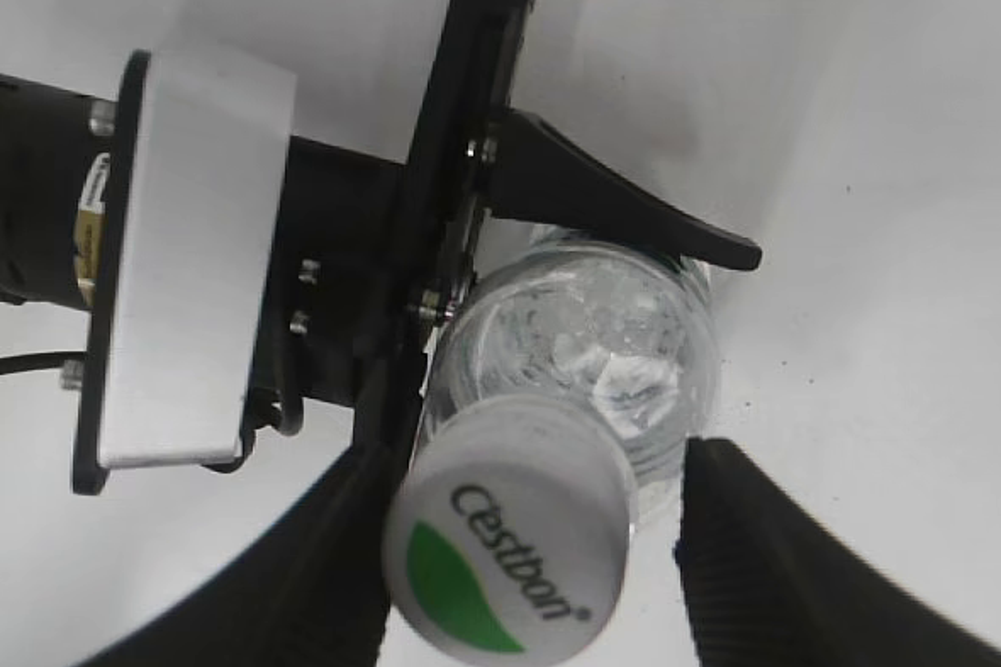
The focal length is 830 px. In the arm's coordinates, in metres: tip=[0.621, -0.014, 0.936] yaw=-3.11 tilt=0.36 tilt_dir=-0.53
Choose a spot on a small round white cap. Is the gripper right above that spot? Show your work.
Small round white cap: pixel (509, 549)
Going straight down, the gripper lands at: (629, 366)
Offset right in the picture ≈ 0.011 m, ignoring height (the point only appears left of the landing spot because of the viewpoint)
Offset up in the picture ≈ 0.018 m, ignoring height (the point only appears below the landing spot because of the viewpoint)
Picture right, in the arm's axes = (cos(yaw), sin(yaw)) = (cos(-3.11), sin(-3.11)) = (-1.000, -0.032)
Picture up, in the arm's axes = (-sin(yaw), cos(yaw)) = (0.032, -1.000)
Move = offset right · picture right + offset up · picture up = 0.011 · (-1.000, -0.032) + 0.018 · (0.032, -1.000) = (-0.010, -0.018) m
Target = tip + move = (0.621, -0.014) + (-0.010, -0.018) = (0.611, -0.032) m
Length of the move = √((-0.010)² + (-0.018)²) = 0.021 m
Lined up (within 0.02 m)? 0.021 ≥ 0.02, so no
